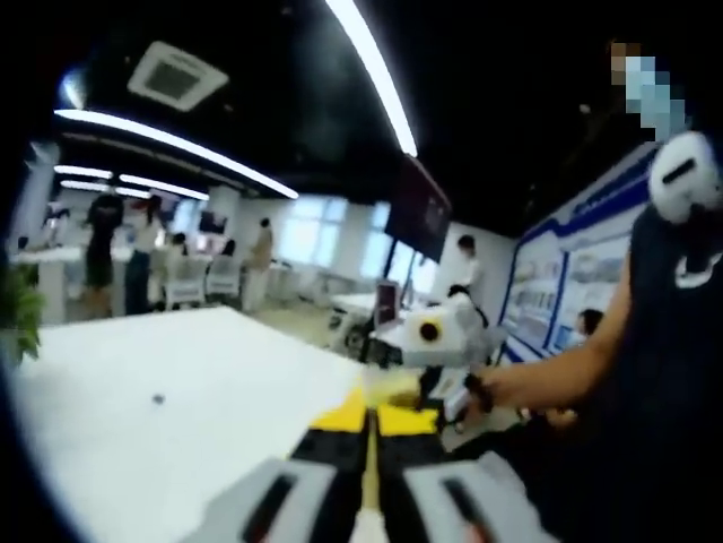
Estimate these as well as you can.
pixel (282, 337) camera range:
0.98 metres
pixel (515, 302) depth estimate:
3.20 metres
more distant of pixel (196, 287) / pixel (427, 138):
pixel (427, 138)
